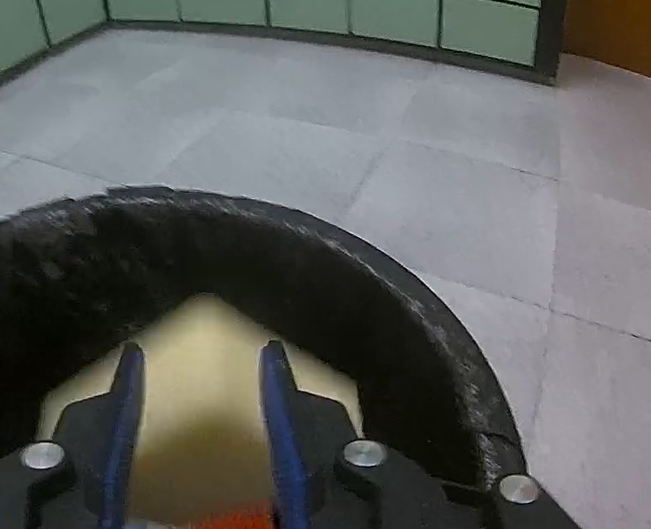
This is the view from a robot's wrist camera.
[request] Camera-to-point column 155, row 177 range?
A) 1.3 metres
B) 0.8 metres
[reply] A) 1.3 metres
[request] Can you estimate how far point column 150, row 260 is from point column 110, row 109?
A) 1.5 metres
B) 2.3 metres
[reply] A) 1.5 metres
[request] Give me the depth of point column 628, row 279.
A) 0.5 metres
B) 1.0 metres
[reply] B) 1.0 metres
[request] Tell me the distance from the camera to point column 30, row 27.
A) 1.9 metres
B) 3.4 metres
C) 1.0 metres
D) 6.2 metres
[reply] A) 1.9 metres
[request] Assess if point column 382, row 8 is at a larger distance from the camera than point column 110, row 109.
A) Yes
B) No
[reply] A) Yes
[request] what is distance of point column 594, row 36 to the camera
A) 3.3 metres
B) 2.0 metres
C) 5.3 metres
[reply] B) 2.0 metres
[request] What's the depth of point column 150, row 260 in this frame?
A) 0.1 metres
B) 0.3 metres
[reply] B) 0.3 metres
